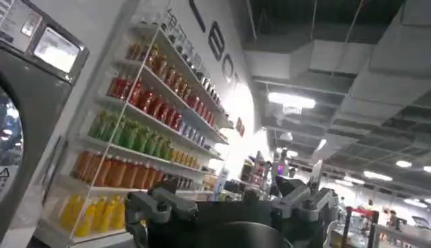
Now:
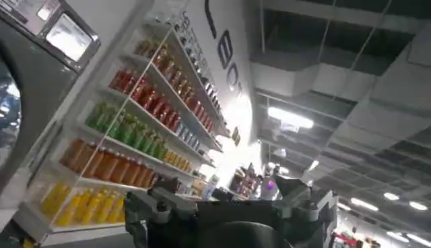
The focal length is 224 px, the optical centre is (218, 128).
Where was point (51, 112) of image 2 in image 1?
[51, 127]
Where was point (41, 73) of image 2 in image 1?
[35, 89]
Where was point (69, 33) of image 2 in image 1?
[56, 45]
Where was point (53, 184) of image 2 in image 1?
[67, 197]
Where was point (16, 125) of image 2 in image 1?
[20, 145]
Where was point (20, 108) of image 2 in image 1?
[21, 128]
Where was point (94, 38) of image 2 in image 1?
[81, 47]
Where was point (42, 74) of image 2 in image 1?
[36, 90]
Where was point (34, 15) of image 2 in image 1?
[19, 32]
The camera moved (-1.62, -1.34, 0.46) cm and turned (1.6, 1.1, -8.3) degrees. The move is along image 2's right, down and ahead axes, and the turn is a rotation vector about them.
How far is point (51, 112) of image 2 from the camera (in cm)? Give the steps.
In image 1: (51, 127)
Lens distortion: small
Corrected for the turn = (51, 127) rotated by (-1.6, -1.1, 8.3) degrees = (46, 109)
Shift in x = 46 - 51 = -5 px, too small to triangulate
Depth by eye ≈ 65.6 cm
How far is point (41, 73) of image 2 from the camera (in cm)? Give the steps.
In image 1: (35, 89)
Lens distortion: small
Corrected for the turn = (35, 89) rotated by (-1.6, -1.1, 8.3) degrees = (36, 68)
Shift in x = 36 - 41 = -5 px, too small to triangulate
Depth by eye ≈ 59.0 cm
